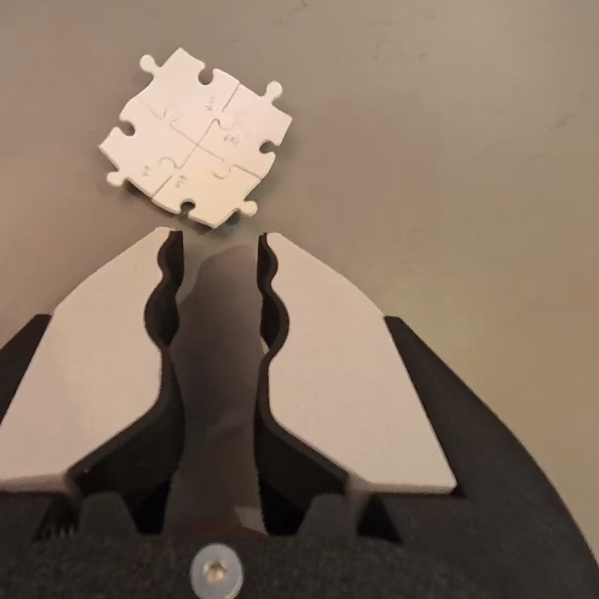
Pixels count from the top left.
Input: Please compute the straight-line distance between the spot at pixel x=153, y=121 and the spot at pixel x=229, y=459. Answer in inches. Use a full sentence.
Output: The vector from the spot at pixel x=153, y=121 to the spot at pixel x=229, y=459 has a length of 4.7 in.
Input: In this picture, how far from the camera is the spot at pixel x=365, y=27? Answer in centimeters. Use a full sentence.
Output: The depth of the spot at pixel x=365, y=27 is 18.0 cm.
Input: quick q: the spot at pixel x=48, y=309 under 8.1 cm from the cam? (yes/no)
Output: no
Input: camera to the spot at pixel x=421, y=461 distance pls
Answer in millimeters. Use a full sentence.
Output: The z-distance from the camera to the spot at pixel x=421, y=461 is 71 mm.
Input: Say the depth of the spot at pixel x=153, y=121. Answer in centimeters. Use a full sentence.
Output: Measured from the camera, the spot at pixel x=153, y=121 is 14.5 cm away.
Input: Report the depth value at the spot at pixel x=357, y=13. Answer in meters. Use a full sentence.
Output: From where the picture was taken, the spot at pixel x=357, y=13 is about 0.180 m away.
